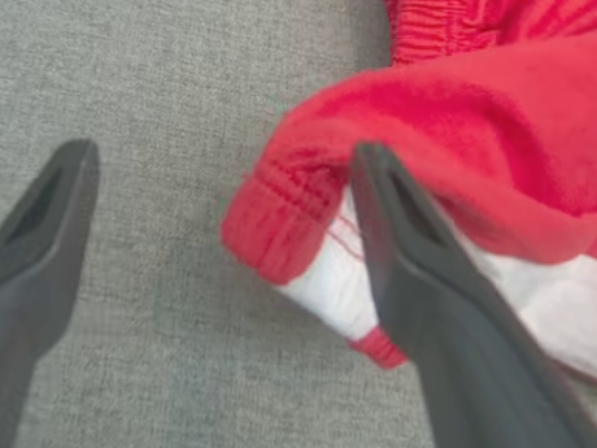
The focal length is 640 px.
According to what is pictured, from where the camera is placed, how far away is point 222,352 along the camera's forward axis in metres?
0.17

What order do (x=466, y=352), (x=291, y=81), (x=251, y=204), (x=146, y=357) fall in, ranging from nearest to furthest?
(x=466, y=352) < (x=251, y=204) < (x=146, y=357) < (x=291, y=81)

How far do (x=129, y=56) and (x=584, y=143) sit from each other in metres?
0.12

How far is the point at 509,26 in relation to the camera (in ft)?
0.63

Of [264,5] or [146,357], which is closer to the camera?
[146,357]

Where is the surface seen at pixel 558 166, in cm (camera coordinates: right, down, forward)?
(6.1, -1.4, 15.5)

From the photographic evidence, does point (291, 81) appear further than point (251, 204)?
Yes

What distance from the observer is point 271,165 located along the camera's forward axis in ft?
0.39

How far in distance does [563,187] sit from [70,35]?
0.14 m

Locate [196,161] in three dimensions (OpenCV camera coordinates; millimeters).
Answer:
(-28, -18, 178)

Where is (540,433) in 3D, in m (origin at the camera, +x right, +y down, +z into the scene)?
(0.025, 0.021, 0.072)

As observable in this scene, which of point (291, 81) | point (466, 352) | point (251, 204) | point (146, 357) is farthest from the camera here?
point (291, 81)

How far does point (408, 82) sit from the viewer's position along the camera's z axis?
13.7 centimetres

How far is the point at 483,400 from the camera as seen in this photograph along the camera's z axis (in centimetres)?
7.6

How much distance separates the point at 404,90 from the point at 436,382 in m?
0.07

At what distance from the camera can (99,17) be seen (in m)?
0.18

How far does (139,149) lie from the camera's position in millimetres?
173

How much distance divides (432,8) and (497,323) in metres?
0.13

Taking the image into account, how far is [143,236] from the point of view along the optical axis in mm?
167

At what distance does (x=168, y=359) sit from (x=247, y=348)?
2.1cm

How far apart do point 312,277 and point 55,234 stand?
53 mm

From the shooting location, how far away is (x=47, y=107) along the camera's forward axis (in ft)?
0.55

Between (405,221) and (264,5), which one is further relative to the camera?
(264,5)
